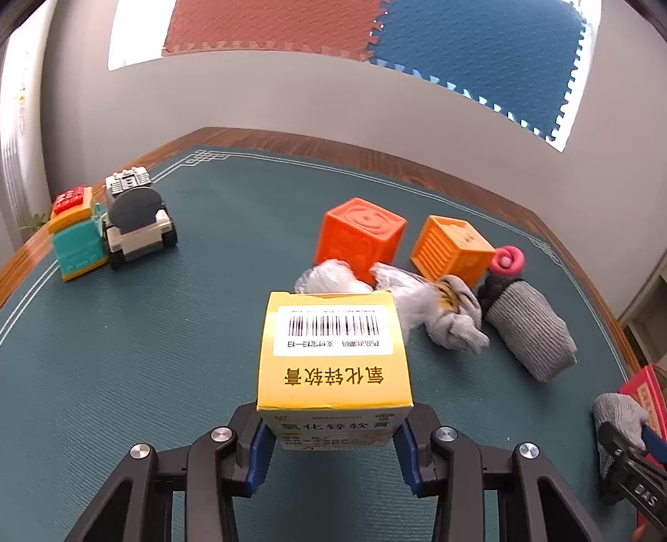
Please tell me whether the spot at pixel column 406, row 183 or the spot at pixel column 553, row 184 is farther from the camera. Probably the spot at pixel column 553, row 184.
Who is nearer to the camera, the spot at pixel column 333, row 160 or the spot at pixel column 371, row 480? The spot at pixel column 371, row 480, I think.
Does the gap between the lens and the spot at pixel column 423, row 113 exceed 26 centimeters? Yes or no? yes
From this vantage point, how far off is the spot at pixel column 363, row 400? The camera is 7.2 centimeters from the spot at pixel column 363, row 400.
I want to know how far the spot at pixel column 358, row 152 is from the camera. I'd estimate 63.0 centimeters.
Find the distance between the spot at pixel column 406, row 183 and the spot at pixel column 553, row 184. I get 57.2 centimeters.
